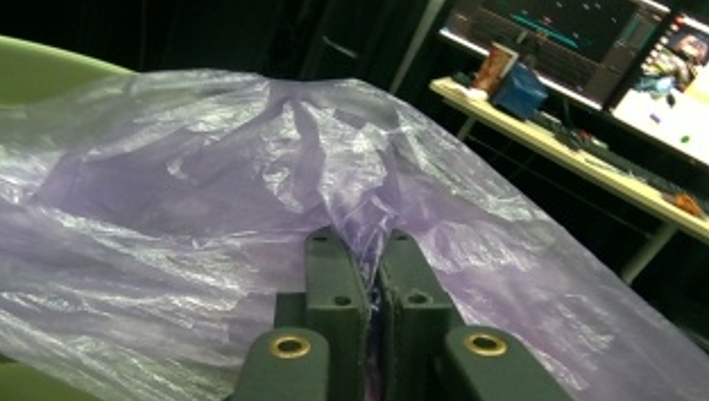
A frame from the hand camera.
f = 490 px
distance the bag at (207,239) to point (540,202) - 80.4 inches.
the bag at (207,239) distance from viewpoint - 5.1 inches.
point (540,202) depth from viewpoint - 79.6 inches.
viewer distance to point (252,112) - 6.2 inches.
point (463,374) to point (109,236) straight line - 4.1 inches.
